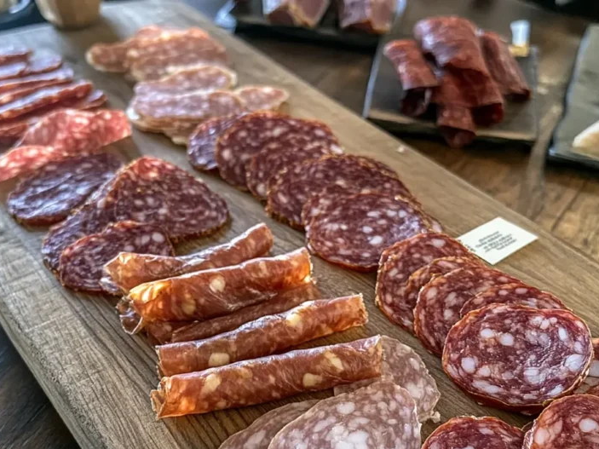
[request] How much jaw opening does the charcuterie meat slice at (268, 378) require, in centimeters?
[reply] 1.6 centimeters, roughly.
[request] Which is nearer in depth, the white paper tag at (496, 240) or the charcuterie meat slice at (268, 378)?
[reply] Pretty sure it's the charcuterie meat slice.
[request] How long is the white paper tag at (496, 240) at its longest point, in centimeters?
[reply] Around 3.6 centimeters long.
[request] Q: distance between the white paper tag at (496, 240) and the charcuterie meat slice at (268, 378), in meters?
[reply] Estimated: 0.141 meters.
